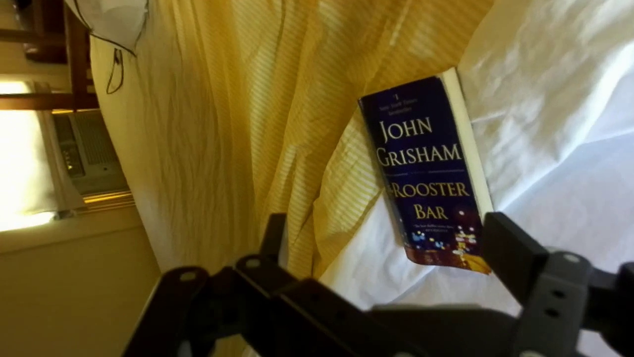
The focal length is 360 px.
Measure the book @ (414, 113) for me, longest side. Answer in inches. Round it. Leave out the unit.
7
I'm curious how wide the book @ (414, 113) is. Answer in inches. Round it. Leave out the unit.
4
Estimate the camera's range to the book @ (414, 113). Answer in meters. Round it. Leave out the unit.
0.33
